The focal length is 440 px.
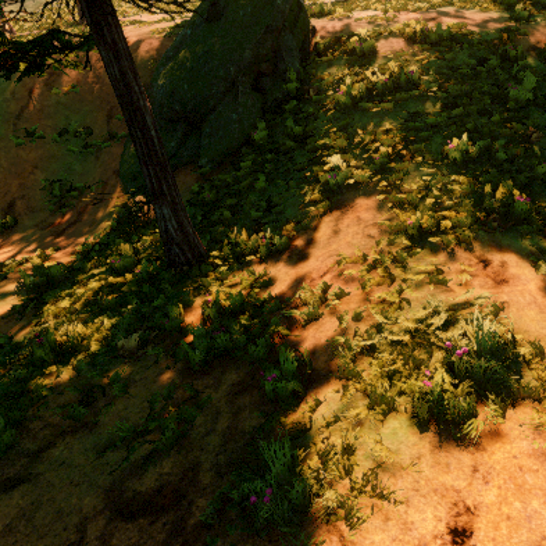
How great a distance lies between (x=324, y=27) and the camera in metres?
11.8

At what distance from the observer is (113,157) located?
469 inches

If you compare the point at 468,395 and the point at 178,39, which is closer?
the point at 468,395

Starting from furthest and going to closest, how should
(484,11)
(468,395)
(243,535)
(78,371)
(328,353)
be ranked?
(484,11) > (78,371) > (328,353) > (468,395) > (243,535)

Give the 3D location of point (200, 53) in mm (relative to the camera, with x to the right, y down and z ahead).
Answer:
(-1725, -5321, 10357)

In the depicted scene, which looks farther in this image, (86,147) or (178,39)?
(86,147)

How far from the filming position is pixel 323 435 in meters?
4.09

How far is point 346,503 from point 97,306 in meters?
5.27

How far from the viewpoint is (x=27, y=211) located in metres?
11.9

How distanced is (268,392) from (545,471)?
245cm

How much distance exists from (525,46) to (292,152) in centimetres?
600

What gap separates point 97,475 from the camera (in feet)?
14.6

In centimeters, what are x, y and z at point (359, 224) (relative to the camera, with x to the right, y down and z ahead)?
(140, -81, 701)

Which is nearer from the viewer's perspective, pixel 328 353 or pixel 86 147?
pixel 328 353

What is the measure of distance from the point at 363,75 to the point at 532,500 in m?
8.66

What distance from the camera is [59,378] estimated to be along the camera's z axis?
5.93m

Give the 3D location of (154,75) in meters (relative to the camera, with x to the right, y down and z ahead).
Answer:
(-3.11, -5.28, 11.57)

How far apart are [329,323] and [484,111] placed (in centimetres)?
555

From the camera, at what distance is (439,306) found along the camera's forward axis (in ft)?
16.3

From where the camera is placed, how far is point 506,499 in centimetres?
300

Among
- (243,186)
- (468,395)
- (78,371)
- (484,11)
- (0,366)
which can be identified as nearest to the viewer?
(468,395)

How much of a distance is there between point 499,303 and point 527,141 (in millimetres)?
4472

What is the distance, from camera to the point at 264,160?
31.8 feet
